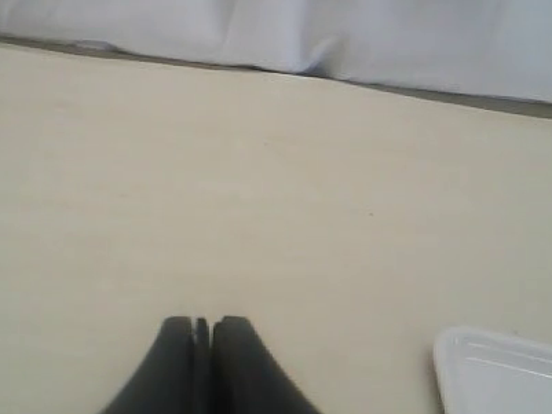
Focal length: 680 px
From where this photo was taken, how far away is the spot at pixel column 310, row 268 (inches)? 17.2 inches.
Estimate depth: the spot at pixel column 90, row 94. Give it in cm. 56.4 centimeters.
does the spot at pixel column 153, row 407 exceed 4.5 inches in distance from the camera No.
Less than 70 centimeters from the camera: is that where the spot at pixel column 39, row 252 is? Yes.
